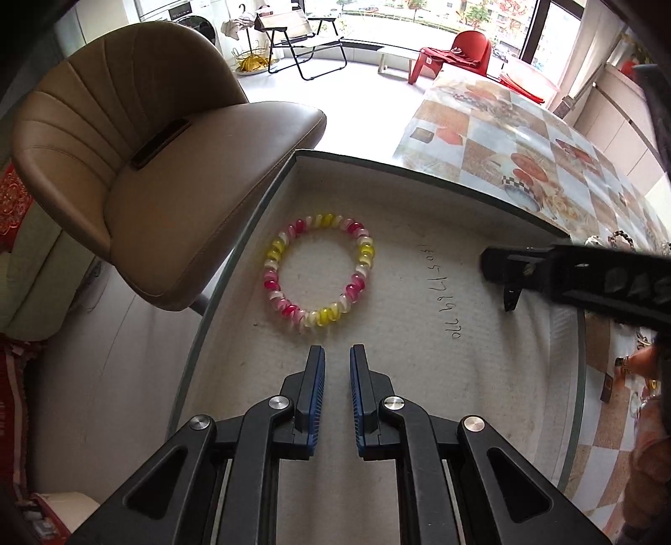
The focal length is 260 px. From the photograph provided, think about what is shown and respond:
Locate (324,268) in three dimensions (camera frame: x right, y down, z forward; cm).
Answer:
(-0.8, -1.1, 15.2)

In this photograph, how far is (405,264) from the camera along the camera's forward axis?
6.00 inches

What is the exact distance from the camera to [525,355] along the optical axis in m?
0.130

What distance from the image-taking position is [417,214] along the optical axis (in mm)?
164

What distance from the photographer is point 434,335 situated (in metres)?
0.136

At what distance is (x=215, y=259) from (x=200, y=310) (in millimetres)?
126

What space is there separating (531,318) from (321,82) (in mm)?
1792

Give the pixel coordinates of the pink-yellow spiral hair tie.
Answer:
[319,273]

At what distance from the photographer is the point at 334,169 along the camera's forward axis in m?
0.157

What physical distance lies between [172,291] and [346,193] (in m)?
0.271

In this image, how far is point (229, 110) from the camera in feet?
1.458

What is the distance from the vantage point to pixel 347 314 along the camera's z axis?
14.0 cm

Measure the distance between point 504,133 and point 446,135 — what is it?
0.103 metres

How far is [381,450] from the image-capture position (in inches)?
2.57

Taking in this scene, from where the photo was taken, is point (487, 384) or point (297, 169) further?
point (297, 169)

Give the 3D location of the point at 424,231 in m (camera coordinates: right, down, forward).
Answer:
(0.056, -0.036, 0.161)

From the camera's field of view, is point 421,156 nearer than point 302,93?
Yes

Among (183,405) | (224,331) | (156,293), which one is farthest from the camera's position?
(156,293)
